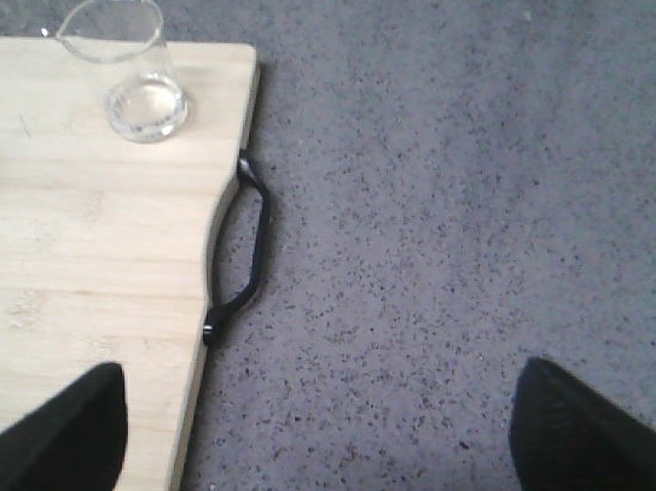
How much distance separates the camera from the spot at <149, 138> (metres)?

Around 0.330 m

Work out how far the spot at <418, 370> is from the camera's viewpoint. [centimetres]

Around 27.3 cm

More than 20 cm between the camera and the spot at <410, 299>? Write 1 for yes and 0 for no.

1

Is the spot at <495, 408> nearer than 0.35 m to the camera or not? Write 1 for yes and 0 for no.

1

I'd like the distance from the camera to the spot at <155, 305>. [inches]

Around 10.8 in

